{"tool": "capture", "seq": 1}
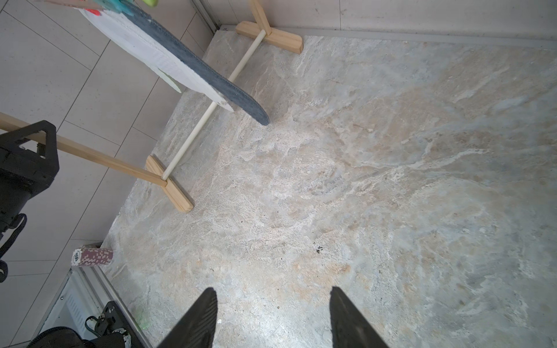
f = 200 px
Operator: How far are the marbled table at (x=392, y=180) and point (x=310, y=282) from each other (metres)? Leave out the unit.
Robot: 0.198
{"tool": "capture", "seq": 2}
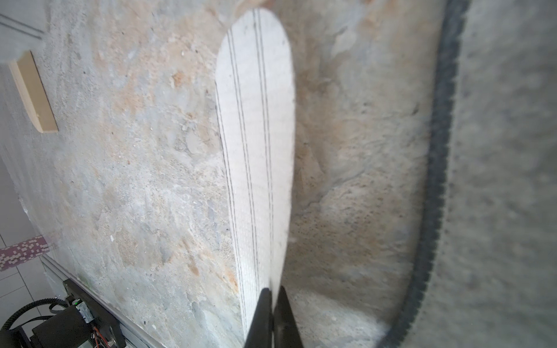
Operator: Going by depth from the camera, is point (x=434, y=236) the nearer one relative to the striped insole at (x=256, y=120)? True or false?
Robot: True.
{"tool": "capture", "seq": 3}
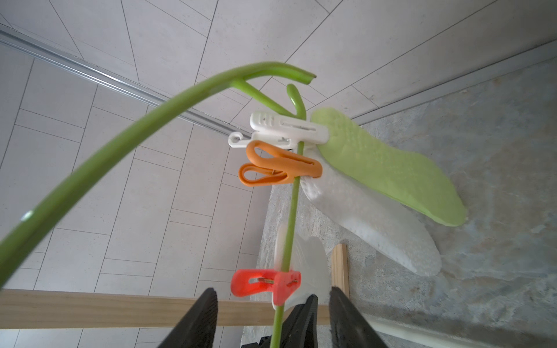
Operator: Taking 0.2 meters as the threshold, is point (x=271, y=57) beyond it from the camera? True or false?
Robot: True.
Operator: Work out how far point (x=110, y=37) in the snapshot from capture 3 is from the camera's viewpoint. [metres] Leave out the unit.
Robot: 0.390
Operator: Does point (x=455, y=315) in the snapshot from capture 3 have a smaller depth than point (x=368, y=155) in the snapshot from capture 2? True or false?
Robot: False.
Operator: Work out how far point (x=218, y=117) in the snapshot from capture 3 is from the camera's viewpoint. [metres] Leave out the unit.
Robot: 0.630
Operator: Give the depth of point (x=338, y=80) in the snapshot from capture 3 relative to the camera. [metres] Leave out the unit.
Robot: 0.359
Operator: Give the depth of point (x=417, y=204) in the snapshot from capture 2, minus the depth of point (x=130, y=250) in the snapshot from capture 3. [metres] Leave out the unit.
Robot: -0.504
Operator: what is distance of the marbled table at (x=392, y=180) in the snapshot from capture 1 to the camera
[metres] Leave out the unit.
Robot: 0.305
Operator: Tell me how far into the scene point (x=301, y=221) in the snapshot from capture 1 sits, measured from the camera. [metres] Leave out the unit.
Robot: 0.346
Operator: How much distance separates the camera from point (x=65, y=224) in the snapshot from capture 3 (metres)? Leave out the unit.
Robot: 0.508
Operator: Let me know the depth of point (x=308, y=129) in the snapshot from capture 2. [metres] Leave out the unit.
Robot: 0.078
